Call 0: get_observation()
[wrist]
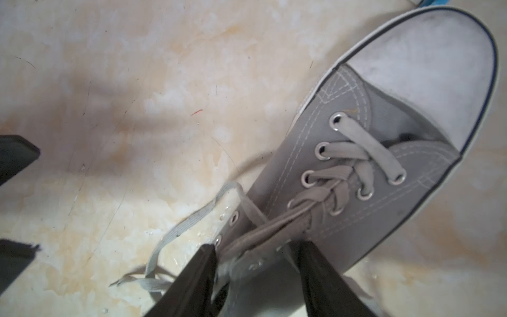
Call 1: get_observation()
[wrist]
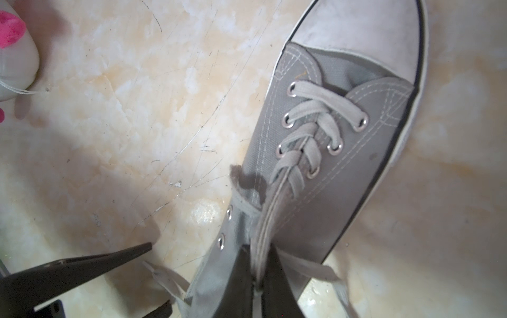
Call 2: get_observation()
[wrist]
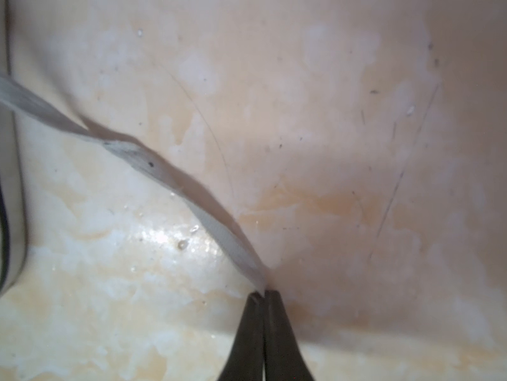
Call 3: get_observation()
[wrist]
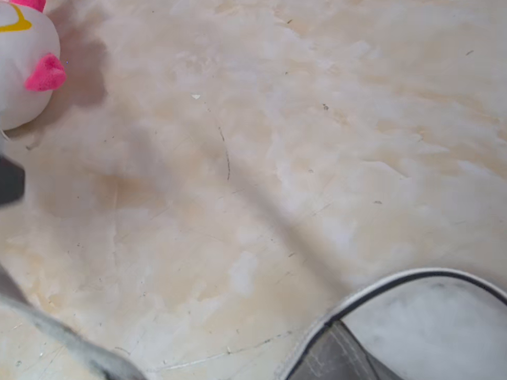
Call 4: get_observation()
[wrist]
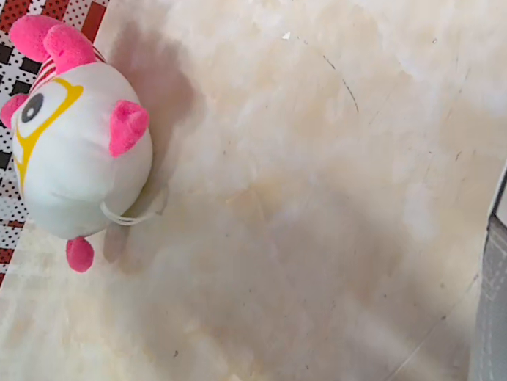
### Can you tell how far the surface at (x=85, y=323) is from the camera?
44.7cm

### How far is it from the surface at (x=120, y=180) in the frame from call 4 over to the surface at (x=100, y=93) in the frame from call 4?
5.9cm

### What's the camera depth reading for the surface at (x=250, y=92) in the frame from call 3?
28.9cm

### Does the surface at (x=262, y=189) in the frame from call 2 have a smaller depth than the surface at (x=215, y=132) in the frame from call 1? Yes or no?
Yes

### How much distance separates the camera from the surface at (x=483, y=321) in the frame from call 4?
14.8cm

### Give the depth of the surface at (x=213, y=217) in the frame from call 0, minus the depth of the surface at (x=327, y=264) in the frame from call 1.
2.5cm

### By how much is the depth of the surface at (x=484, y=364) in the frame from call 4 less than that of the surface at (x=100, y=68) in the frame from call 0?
5.3cm

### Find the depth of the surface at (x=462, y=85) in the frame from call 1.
11.1cm

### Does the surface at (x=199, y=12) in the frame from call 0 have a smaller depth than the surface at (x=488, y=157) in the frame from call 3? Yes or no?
Yes

